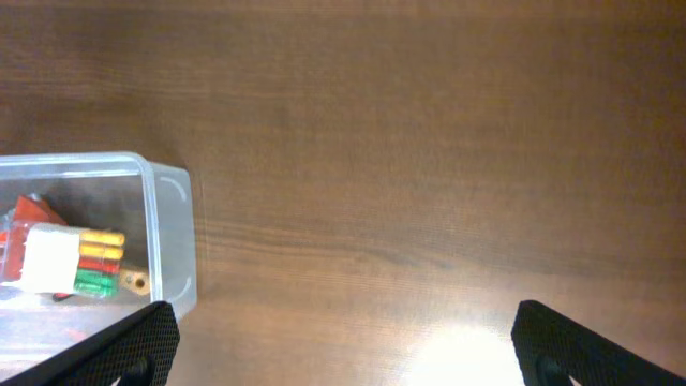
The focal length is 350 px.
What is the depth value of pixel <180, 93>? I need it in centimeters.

~40.3 centimeters

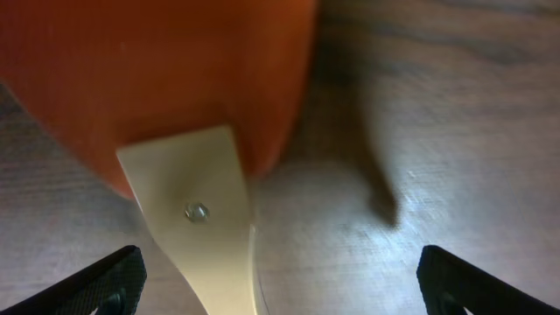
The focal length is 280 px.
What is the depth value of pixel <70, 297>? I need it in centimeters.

~6.4 centimeters

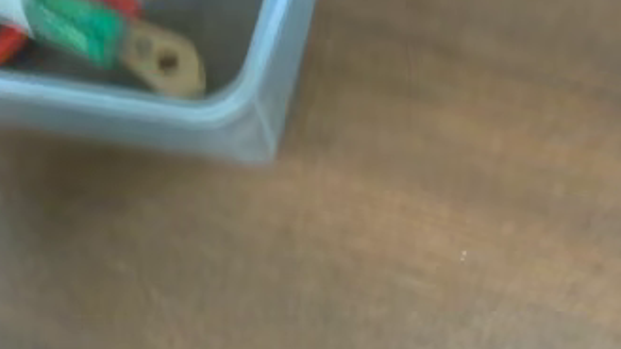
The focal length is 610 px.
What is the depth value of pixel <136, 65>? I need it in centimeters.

~30.0 centimeters

